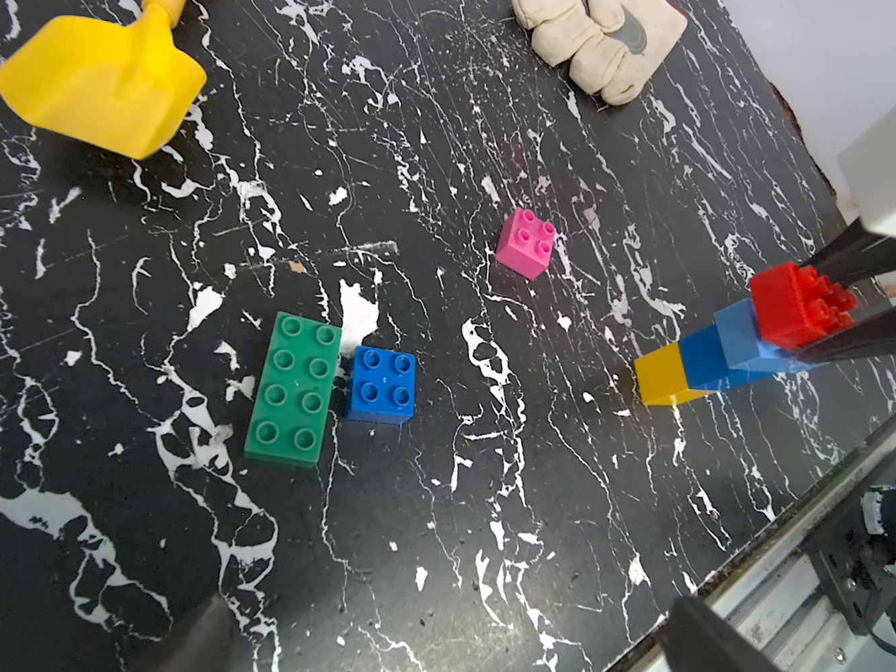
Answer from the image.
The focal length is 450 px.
In standard pixel coordinates, does the dark blue brick at 381,385 have a smaller x-coordinate than the loose pink brick at 526,244?
1: yes
2: no
Answer: 1
If air were blown at the green brick at 294,389 from the photo's middle outward, which way would the green brick at 294,389 be pushed, left or right?
1: left
2: right
Answer: 1
Someone behind the camera is looking at the green brick at 294,389. Which way should they turn their head to see the loose pink brick at 526,244, left or right?
1: left
2: right
Answer: 2
